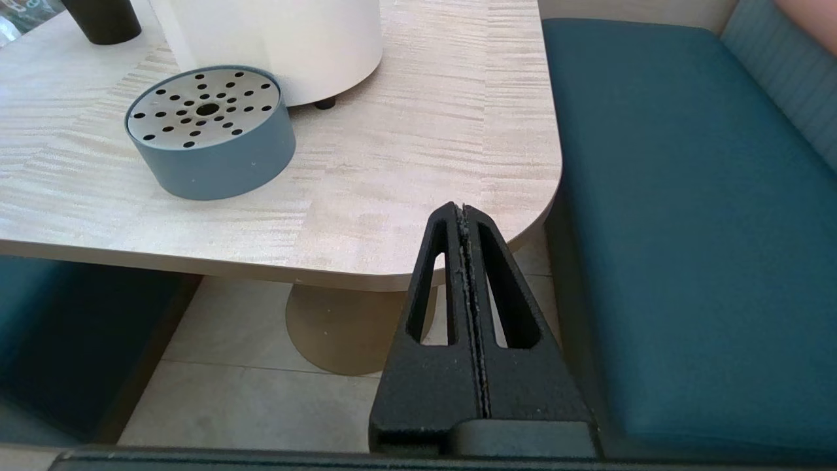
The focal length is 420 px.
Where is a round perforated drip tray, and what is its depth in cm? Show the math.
Location: (204, 106)
Endpoints: (128, 117), (279, 99)
Span in the image = sqrt((279 - 128)**2 + (117 - 99)**2) = 152 px
Real span ~ 11.7 cm
Distance from the camera = focal length * real span / span in the image = 420 * 11.7 / 152 = 32.3 cm
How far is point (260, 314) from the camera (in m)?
1.18
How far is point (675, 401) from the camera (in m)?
0.52
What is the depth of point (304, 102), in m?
0.40
